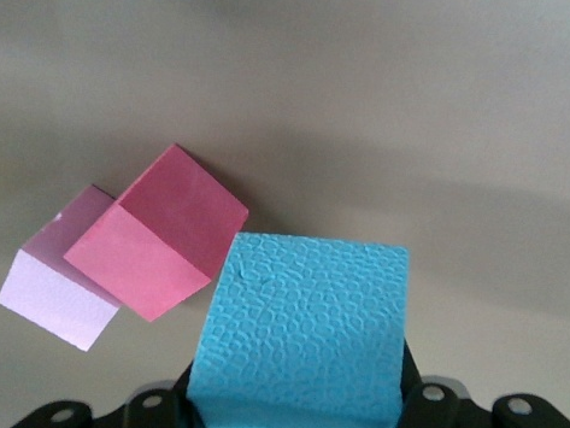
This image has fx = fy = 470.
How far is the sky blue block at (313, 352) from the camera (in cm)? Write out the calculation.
True span ~ 5.4 cm
Edge pixels: (199, 346), (401, 357)
Span in the image = sqrt((401 - 199)**2 + (357 - 346)**2) = 202 px
Distance = focal length * true span / span in the image = 470 * 5.4 / 202 = 12.6 cm
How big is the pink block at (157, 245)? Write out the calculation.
True span ~ 8.2 cm
Edge pixels: (111, 293), (218, 183)
Span in the image = sqrt((218 - 111)**2 + (293 - 183)**2) = 153 px
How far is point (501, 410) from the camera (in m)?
0.108
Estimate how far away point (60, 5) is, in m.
0.230
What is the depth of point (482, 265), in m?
0.269
